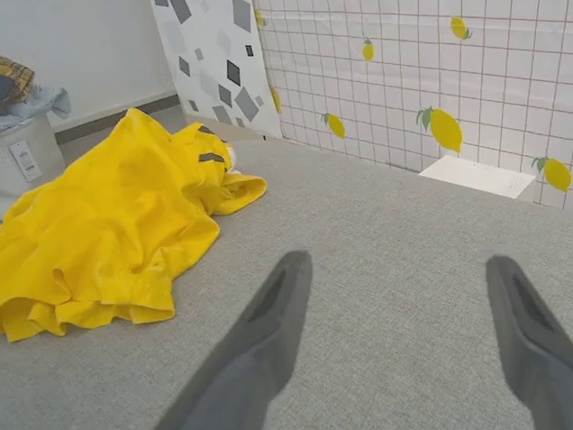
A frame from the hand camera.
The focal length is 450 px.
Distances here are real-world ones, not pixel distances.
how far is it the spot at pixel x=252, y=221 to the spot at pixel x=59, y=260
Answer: roughly 0.143 m
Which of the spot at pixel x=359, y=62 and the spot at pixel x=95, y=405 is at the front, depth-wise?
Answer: the spot at pixel x=95, y=405
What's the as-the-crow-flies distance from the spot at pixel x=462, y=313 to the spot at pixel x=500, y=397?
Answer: roughly 0.062 m
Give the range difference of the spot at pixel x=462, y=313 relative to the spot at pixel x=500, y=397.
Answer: roughly 0.054 m
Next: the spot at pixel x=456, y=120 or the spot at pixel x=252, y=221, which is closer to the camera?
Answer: the spot at pixel x=252, y=221
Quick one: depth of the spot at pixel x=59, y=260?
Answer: roughly 0.337 m
